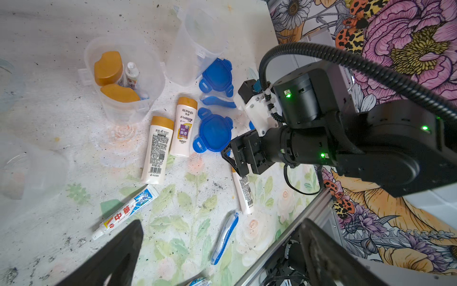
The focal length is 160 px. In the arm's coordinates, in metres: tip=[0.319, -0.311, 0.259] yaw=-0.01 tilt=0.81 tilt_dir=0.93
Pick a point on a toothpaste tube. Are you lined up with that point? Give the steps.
Toothpaste tube: pixel (148, 194)
Going straight down, the gripper lands at: (154, 186)
Error right in the image ≈ -0.010 m
Error up in the image ≈ -0.012 m
Image right, in the arm's axes = (cos(yaw), sin(yaw)) = (cos(-0.01), sin(-0.01)) = (1.000, -0.010)
Image up, in the arm's axes = (-sin(yaw), cos(yaw)) = (0.010, 1.000)
Move = error right · image right + error up · image up = -0.010 · (1.000, -0.010) + (-0.012) · (0.010, 1.000) = (-0.010, -0.012) m
New position = tip + move = (0.319, -0.311) + (-0.010, -0.012) = (0.309, -0.323) m
Distance to move = √((-0.010)² + (-0.012)²) = 0.016 m
Lined up (within 0.02 m)? 0.016 < 0.02, so yes
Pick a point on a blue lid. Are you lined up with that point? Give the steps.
Blue lid: pixel (213, 139)
Going straight down, the gripper lands at: (154, 186)
Error right in the image ≈ 0.121 m
Error up in the image ≈ 0.091 m
Image right, in the arm's axes = (cos(yaw), sin(yaw)) = (cos(-0.01), sin(-0.01)) = (1.000, -0.010)
Image up, in the arm's axes = (-sin(yaw), cos(yaw)) = (0.010, 1.000)
Move = error right · image right + error up · image up = 0.121 · (1.000, -0.010) + 0.091 · (0.010, 1.000) = (0.122, 0.090) m
New position = tip + move = (0.319, -0.311) + (0.122, 0.090) = (0.441, -0.221) m
Distance to move = √(0.122² + 0.090²) = 0.152 m
Lined up (within 0.02 m)? 0.152 ≥ 0.02, so no
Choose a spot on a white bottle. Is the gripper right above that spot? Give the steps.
White bottle: pixel (161, 130)
Going straight down, the gripper lands at: (154, 186)
Error right in the image ≈ 0.004 m
Error up in the image ≈ 0.098 m
Image right, in the arm's axes = (cos(yaw), sin(yaw)) = (cos(-0.01), sin(-0.01)) = (1.000, -0.010)
Image up, in the arm's axes = (-sin(yaw), cos(yaw)) = (0.010, 1.000)
Move = error right · image right + error up · image up = 0.004 · (1.000, -0.010) + 0.098 · (0.010, 1.000) = (0.005, 0.098) m
New position = tip + move = (0.319, -0.311) + (0.005, 0.098) = (0.324, -0.213) m
Distance to move = √(0.005² + 0.098²) = 0.098 m
Lined up (within 0.02 m)? 0.098 ≥ 0.02, so no
